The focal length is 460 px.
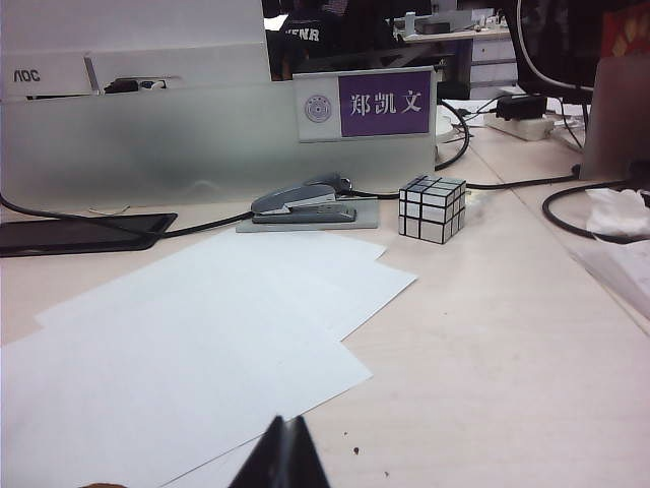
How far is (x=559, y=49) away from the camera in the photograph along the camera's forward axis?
774 millimetres

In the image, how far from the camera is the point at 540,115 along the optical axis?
0.85m

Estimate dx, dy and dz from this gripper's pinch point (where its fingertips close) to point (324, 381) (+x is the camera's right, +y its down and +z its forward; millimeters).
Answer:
(4, 63, 239)

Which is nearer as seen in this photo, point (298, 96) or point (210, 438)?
point (210, 438)

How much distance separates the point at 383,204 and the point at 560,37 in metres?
0.44

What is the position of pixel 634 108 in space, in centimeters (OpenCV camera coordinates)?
(39.8, -17.6, 60.8)

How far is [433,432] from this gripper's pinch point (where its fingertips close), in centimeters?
22.2

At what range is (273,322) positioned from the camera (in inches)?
15.86

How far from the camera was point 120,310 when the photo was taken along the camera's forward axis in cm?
44.0

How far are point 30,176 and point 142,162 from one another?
0.559 ft

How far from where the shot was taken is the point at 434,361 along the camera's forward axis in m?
0.35

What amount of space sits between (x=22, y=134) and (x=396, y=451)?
661 millimetres

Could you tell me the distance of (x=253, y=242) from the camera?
553mm

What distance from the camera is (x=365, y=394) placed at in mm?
320

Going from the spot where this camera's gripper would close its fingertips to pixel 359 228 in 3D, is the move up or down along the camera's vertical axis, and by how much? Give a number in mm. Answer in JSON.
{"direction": "up", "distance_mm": 55}

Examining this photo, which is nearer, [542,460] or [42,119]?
[542,460]

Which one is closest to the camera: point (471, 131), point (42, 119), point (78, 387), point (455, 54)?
point (78, 387)

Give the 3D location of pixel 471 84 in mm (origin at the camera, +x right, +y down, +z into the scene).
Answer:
(1116, -1248, 3675)

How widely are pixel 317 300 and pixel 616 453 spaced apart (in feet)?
0.82

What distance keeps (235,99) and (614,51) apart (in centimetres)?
52.4

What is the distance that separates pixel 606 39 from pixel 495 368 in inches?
22.18

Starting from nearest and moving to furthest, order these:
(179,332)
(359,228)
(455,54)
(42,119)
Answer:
(179,332), (359,228), (42,119), (455,54)

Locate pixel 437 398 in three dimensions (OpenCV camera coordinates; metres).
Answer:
(0.072, 0.105, 0.314)

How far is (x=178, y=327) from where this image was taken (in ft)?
1.33

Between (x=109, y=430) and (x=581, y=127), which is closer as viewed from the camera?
(x=109, y=430)

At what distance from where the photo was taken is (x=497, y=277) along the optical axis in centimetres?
44.3

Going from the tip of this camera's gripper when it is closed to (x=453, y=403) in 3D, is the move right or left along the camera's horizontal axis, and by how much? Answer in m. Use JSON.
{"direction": "right", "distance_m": 0.091}
